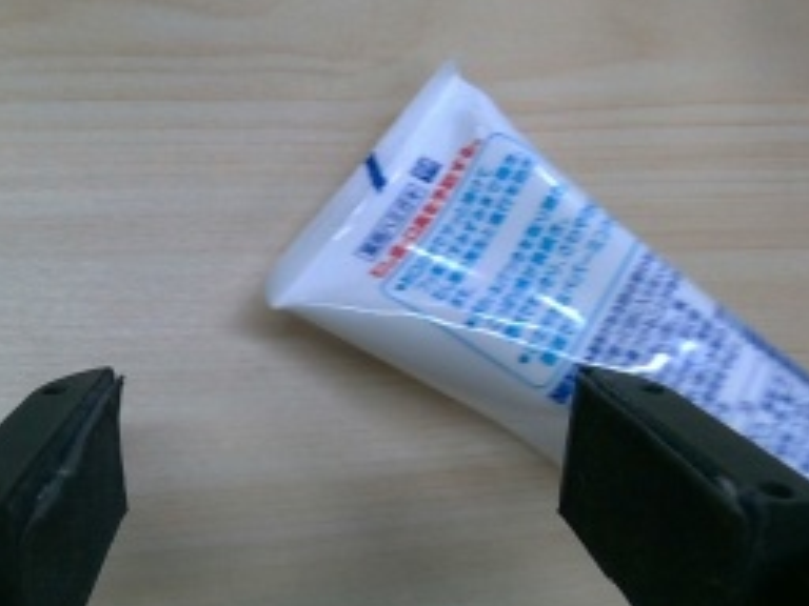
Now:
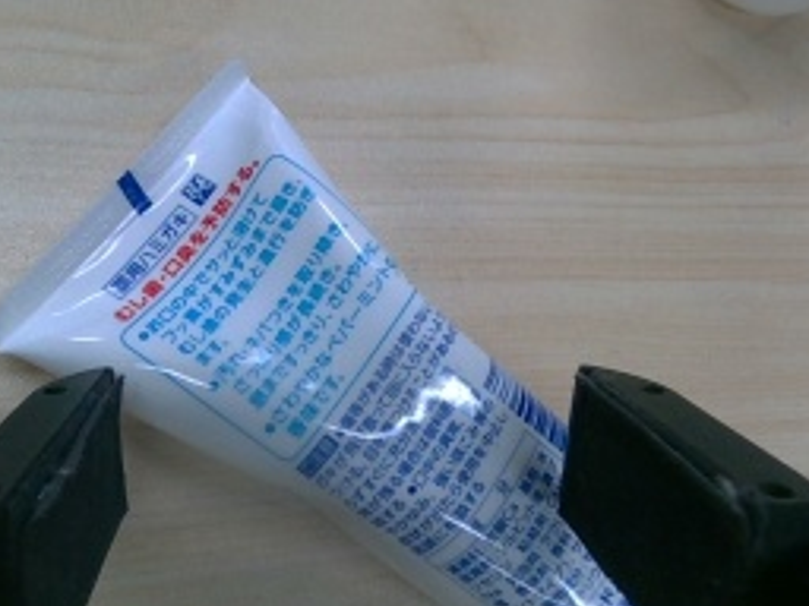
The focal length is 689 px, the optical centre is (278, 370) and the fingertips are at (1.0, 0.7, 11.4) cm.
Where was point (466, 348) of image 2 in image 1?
[690, 287]
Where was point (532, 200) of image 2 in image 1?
[704, 178]
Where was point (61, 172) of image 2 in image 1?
[302, 166]
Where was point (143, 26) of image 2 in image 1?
[355, 46]
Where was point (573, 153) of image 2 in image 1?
[737, 134]
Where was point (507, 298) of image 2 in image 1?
[692, 267]
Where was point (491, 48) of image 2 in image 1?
[649, 47]
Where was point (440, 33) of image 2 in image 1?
[603, 36]
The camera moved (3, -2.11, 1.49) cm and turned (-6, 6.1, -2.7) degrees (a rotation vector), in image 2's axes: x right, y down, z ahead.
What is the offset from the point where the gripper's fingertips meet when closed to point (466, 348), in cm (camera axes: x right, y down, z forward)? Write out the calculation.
Match in image 1: (690, 287)
Lens distortion: small
Corrected for the turn = (690, 287) rotated by (6, -6.1, 2.7) degrees = (607, 237)
Shift in x = 607 - 466 = 141 px
Pixels from centre = 607 - 278 = 329 px
Depth = (focal length · move right - pixels from centre · move ahead) / shift = (689 · 3 - 329 · 1.49) / 141 = (2067 - 490.21) / 141 = 1576.79 / 141 = 11.2 cm
Right of the camera = (x - centre x) · depth / focal length = (466 - 278) · 11.2 / 689 = 3.1 cm
Down from the camera = (y - centre y) · depth / focal length = (348 - 370) · 11.2 / 689 = -0.4 cm
Offset = (right, down, depth) - fingertips = (3.1, -0.4, 11.2) - (1.0, 0.7, 11.4) = (2.1, -1.1, -0.2) cm
Between the fingers? maybe
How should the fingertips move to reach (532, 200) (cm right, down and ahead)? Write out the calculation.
Match in image 1: (704, 178)
Lens distortion: small
Corrected for the turn = (704, 178) rotated by (6, -6.1, 2.7) degrees = (630, 130)
Shift in x = 630 - 532 = 98 px
Pixels from centre = 630 - 278 = 352 px
Depth = (focal length · move right - pixels from centre · move ahead) / shift = (689 · 3 - 352 · 1.49) / 98 = (2067 - 524.48) / 98 = 1542.52 / 98 = 15.7 cm
Right of the camera = (x - centre x) · depth / focal length = (532 - 278) · 15.7 / 689 = 5.8 cm
Down from the camera = (y - centre y) · depth / focal length = (200 - 370) · 15.7 / 689 = -3.9 cm
Offset = (right, down, depth) - fingertips = (5.8, -3.9, 15.7) - (1.0, 0.7, 11.4) = (4.8, -4.6, 4.3) cm
Between the fingers? no
